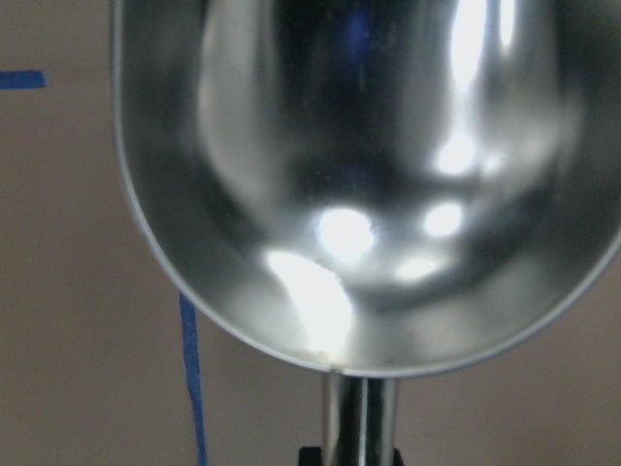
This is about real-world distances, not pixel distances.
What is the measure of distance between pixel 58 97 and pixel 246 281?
214mm

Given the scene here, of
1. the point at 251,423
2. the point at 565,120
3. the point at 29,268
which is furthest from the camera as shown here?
the point at 251,423

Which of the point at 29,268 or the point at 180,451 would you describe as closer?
the point at 29,268

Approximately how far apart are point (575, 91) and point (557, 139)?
1.2 centimetres

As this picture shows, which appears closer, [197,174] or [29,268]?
[197,174]

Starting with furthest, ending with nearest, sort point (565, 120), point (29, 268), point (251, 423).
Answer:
1. point (251, 423)
2. point (29, 268)
3. point (565, 120)

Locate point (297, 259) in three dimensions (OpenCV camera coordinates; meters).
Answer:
(-0.004, 0.008, 0.121)

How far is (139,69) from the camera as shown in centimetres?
10.4

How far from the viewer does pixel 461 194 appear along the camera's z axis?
0.122 metres

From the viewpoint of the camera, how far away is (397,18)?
11.1cm

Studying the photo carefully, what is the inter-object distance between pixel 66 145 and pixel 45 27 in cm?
6.5

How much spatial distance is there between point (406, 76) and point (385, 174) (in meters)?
0.026

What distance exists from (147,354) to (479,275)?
0.240m

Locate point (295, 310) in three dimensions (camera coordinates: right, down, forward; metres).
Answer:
(-0.004, 0.020, 0.112)

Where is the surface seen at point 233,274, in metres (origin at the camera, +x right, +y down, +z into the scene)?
(-0.020, 0.011, 0.113)

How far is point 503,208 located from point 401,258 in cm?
3.0

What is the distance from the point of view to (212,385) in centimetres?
29.6

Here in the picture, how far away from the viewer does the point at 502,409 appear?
0.301 metres

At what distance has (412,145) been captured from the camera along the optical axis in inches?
4.73

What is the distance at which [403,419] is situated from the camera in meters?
0.302

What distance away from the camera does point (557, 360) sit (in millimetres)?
294

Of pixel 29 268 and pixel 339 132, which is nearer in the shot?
pixel 339 132

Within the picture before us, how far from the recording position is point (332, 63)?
0.115 meters
